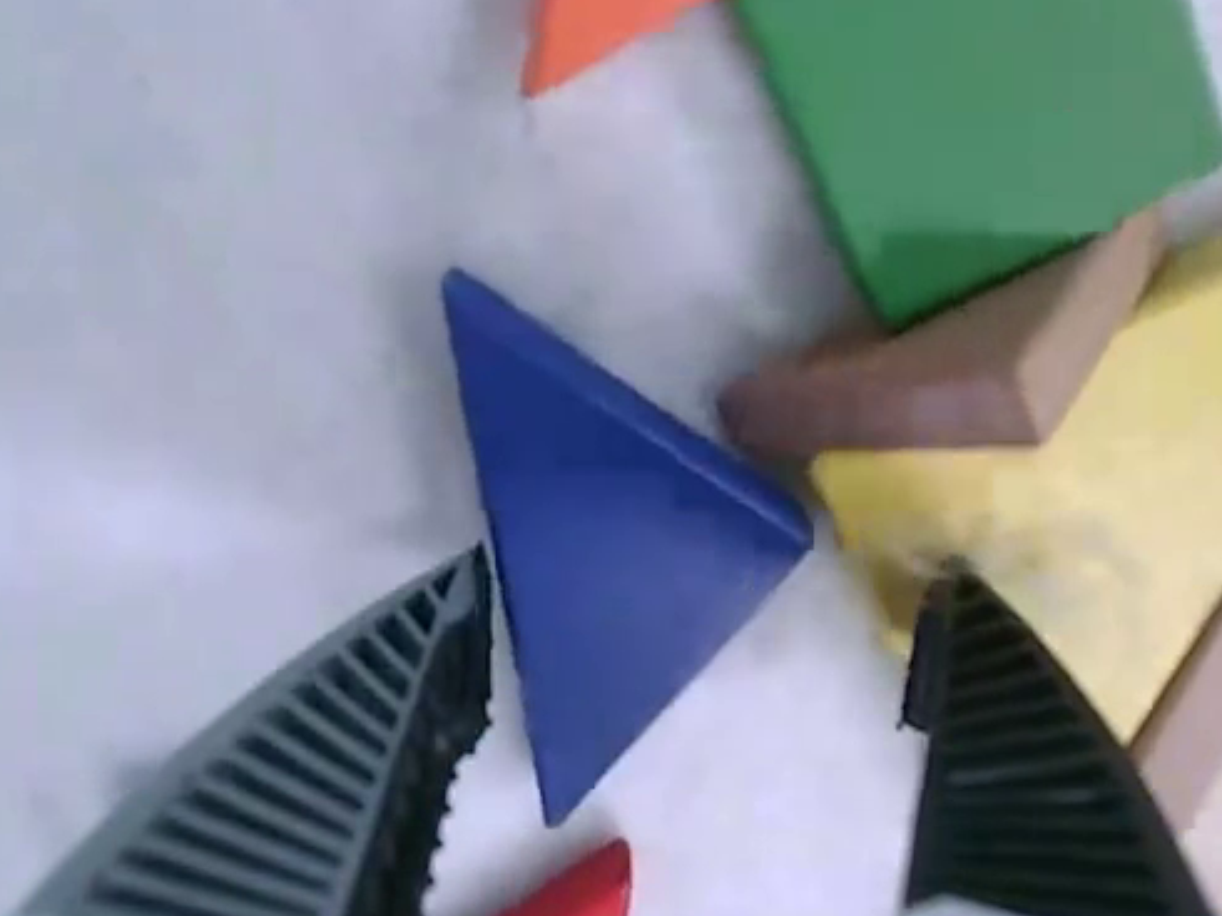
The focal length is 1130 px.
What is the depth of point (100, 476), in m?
0.118
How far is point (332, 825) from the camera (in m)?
0.091
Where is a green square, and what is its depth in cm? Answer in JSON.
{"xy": [976, 65], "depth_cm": 9.4}
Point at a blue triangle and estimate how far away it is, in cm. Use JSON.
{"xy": [615, 528], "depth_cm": 11.2}
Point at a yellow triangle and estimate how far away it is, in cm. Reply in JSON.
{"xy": [1131, 501], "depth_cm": 10.9}
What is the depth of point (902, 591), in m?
0.113
